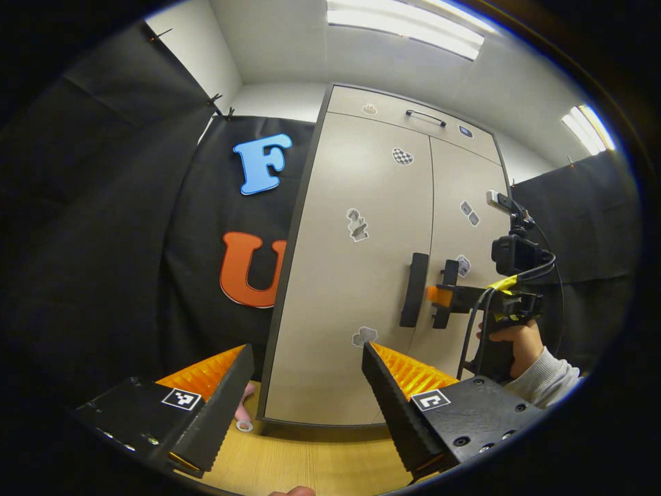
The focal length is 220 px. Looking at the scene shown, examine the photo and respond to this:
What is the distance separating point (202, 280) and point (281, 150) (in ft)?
2.315

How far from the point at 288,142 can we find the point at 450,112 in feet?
2.322

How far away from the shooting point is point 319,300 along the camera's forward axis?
346 millimetres

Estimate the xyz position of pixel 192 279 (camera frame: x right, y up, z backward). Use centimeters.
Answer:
(-50.3, -13.0, -68.5)

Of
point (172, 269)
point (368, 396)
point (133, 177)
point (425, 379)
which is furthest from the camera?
point (172, 269)

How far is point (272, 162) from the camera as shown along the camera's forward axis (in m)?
0.860

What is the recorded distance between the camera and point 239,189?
2.654 ft

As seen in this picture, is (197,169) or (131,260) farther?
(197,169)

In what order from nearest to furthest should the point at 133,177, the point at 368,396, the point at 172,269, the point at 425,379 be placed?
1. the point at 425,379
2. the point at 368,396
3. the point at 133,177
4. the point at 172,269

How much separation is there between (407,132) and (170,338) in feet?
3.521

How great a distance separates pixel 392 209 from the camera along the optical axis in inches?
14.99

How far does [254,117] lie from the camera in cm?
88.8

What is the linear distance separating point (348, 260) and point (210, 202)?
0.667 meters

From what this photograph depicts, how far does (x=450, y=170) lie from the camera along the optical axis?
0.410 meters

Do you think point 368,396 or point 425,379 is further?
point 368,396

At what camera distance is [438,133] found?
43.1 cm

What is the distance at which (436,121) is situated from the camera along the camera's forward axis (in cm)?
44.0

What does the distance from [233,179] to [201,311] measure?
0.611 m

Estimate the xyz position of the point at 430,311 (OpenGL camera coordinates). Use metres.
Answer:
(0.187, -0.132, -0.363)

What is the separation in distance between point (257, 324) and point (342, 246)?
57.2cm

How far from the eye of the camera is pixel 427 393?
2.67 inches

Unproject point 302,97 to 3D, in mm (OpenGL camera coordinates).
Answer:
(-169, 1196, -1192)

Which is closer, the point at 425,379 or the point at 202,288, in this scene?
the point at 425,379
